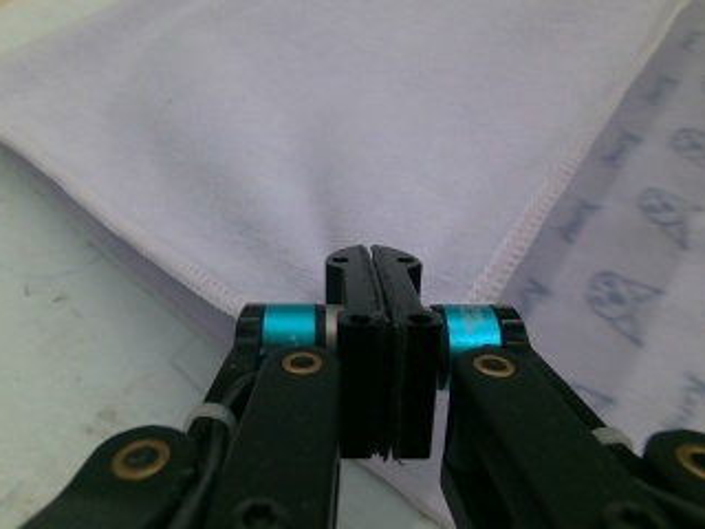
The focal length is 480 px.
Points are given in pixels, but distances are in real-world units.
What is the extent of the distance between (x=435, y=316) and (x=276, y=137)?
0.500ft

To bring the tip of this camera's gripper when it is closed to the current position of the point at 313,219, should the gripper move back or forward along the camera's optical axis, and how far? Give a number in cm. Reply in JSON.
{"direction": "forward", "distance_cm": 7.8}

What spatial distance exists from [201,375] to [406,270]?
0.096 m

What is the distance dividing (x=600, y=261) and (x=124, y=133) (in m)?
0.213

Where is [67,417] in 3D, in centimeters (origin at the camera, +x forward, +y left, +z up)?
(15.6, 9.7, -5.2)

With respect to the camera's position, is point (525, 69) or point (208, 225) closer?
point (208, 225)

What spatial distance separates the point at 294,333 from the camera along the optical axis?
8.6cm

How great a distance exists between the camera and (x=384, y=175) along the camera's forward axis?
8.11 inches

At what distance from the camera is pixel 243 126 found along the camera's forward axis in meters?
0.215

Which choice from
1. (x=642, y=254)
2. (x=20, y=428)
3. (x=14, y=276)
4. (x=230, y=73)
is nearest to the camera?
(x=20, y=428)

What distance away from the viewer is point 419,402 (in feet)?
0.273

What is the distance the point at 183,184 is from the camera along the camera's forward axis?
0.198 m

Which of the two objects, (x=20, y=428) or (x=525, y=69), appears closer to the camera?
(x=20, y=428)

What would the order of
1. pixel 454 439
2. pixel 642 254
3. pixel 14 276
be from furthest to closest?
1. pixel 642 254
2. pixel 14 276
3. pixel 454 439

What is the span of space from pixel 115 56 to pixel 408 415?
23.7cm

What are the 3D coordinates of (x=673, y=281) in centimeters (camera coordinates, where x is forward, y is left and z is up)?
(19.8, -12.7, -0.7)

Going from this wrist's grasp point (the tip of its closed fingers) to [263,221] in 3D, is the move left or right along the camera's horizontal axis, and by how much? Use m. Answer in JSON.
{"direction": "left", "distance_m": 0.038}

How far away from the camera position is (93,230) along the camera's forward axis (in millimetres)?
194

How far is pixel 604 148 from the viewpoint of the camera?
23.7cm

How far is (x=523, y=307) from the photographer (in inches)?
7.41

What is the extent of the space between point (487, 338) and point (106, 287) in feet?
0.512

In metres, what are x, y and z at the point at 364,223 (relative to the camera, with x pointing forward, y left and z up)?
(0.191, -0.005, 0.016)

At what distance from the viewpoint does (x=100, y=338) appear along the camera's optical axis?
0.172m

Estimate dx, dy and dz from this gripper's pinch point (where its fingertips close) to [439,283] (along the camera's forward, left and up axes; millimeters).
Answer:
(61, -29, 1)

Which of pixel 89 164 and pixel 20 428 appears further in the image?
pixel 89 164

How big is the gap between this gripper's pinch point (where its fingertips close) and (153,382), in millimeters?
95

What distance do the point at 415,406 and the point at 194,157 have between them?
161 mm
